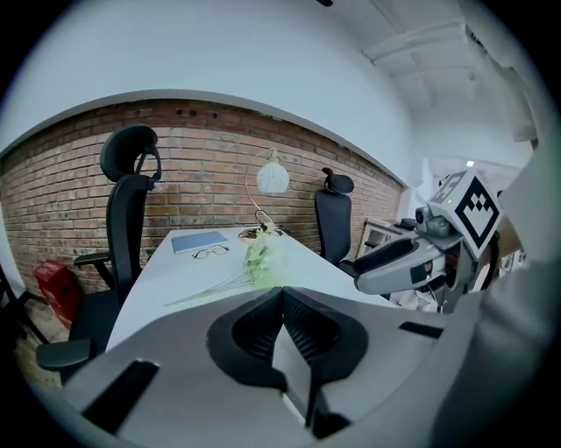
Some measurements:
How far is the point at (217,177) away from the point at (388,216)? In centimeters, please.

254.1 centimeters

Estimate depth: the point at (209,275). In centimeters, please.

32.4 centimeters

Which lies at the greater depth: the point at (219,118) or the point at (388,216)?

the point at (388,216)

Tell me the distance from the viewpoint to the point at (253,153). In centimeters, please.

72.1 centimeters

Guess how far the point at (168,153) is from the lens. In centimeters, please.

50.7 centimeters

Who is nearer to the camera, the point at (217,177) or the point at (160,248)?

the point at (160,248)

